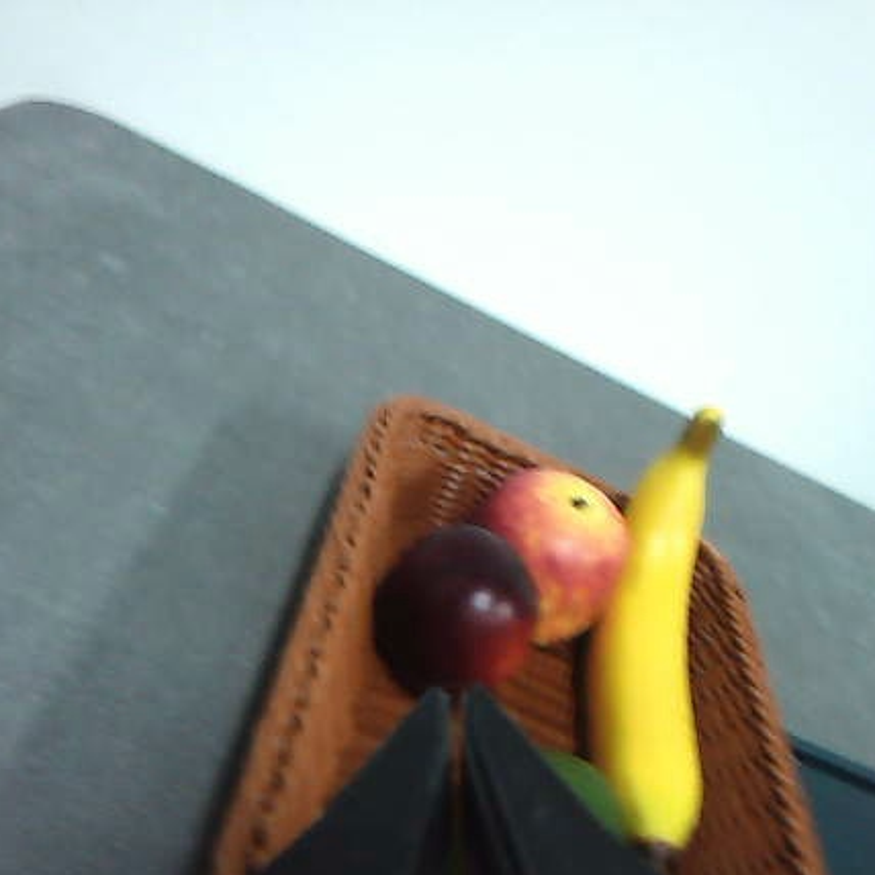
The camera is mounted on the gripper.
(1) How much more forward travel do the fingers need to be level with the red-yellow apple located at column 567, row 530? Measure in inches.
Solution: 9.6 inches
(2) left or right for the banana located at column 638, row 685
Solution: right
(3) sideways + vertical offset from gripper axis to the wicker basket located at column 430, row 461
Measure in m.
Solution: left: 0.014 meters, then down: 0.067 meters
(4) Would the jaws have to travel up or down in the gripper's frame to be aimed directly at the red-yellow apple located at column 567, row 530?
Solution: down
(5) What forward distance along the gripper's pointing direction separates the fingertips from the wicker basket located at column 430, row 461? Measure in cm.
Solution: 30.6 centimeters
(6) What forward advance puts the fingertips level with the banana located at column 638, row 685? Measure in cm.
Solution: 21.3 centimeters
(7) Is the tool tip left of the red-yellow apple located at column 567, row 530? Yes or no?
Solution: yes
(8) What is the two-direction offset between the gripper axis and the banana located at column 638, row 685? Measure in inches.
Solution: right: 2.8 inches, then down: 5.1 inches
